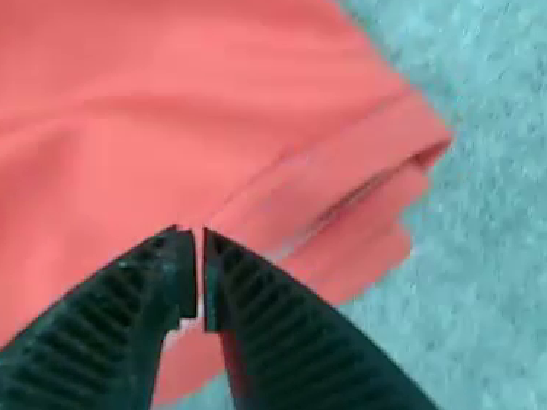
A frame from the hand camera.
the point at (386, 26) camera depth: 0.22 m
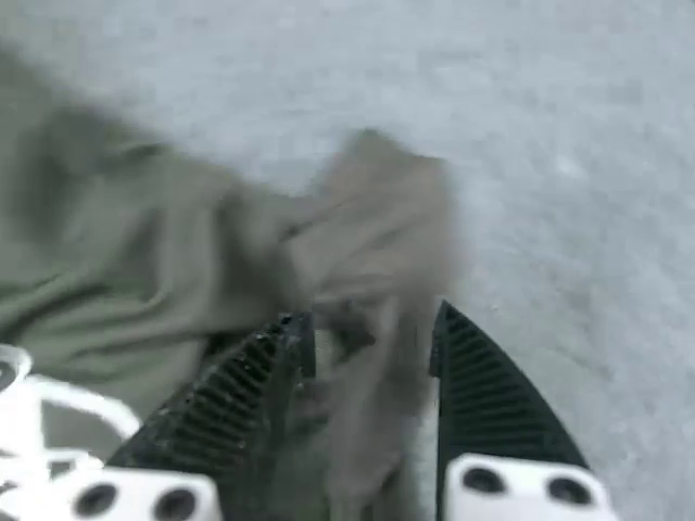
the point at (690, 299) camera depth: 0.23 m
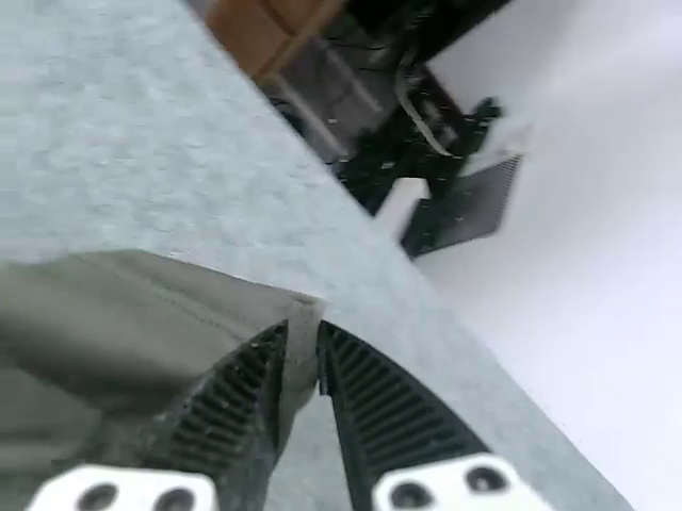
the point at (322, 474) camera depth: 0.29 m
